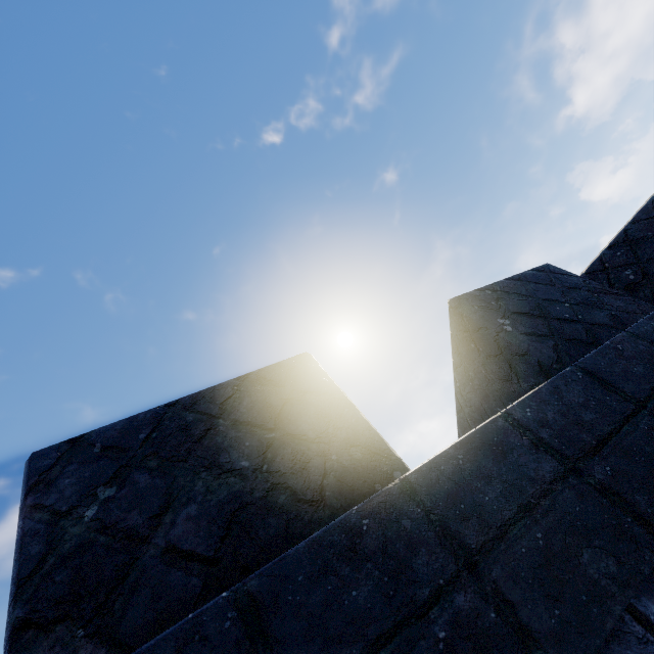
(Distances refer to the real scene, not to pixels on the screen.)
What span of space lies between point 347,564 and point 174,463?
0.84 meters

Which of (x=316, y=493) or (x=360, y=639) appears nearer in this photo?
(x=360, y=639)

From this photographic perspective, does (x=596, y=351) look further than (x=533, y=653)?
Yes

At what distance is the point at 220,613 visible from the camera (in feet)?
2.47

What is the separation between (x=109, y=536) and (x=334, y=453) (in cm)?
84

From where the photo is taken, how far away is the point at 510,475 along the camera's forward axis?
1.05 m

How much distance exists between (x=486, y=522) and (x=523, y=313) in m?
1.82

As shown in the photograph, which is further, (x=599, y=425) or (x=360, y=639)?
(x=599, y=425)

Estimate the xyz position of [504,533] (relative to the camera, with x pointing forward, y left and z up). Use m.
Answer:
(0.91, -0.49, -0.58)

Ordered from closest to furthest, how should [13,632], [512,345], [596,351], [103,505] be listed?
[13,632] < [103,505] < [596,351] < [512,345]

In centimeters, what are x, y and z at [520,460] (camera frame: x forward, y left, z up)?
(109, -65, -45)

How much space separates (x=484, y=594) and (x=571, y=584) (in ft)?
0.75

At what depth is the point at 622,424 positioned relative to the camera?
1230 mm

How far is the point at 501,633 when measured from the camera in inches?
29.2

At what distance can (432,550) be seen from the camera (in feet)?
2.86

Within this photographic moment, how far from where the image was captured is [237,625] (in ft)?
2.42

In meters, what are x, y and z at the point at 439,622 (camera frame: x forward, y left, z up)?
(0.75, -0.26, -0.68)

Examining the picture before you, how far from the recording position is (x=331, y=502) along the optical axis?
1.23 metres

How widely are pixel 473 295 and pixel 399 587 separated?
2.14 metres

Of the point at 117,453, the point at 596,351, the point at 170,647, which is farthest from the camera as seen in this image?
the point at 596,351

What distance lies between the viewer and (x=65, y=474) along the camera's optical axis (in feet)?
4.20

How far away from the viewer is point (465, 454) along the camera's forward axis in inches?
43.4

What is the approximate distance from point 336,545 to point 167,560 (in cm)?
61
